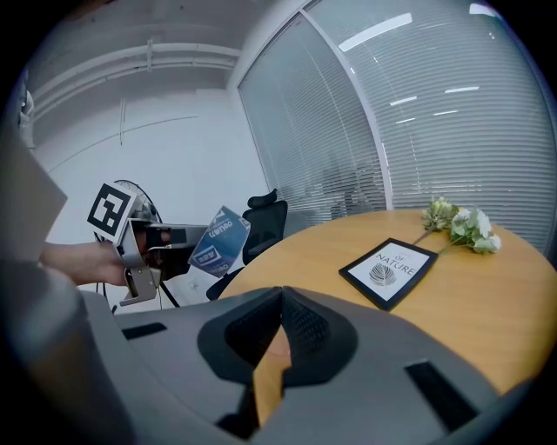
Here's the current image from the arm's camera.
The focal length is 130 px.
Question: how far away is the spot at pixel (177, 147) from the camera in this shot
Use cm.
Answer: 100.7

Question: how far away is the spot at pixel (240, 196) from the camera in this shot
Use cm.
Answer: 136.1

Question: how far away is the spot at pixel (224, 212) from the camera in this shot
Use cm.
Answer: 15.2

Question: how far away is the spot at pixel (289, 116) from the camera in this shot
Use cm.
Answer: 85.6

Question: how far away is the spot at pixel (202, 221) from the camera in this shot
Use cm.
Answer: 118.0

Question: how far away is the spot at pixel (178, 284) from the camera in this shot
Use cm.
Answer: 106.7

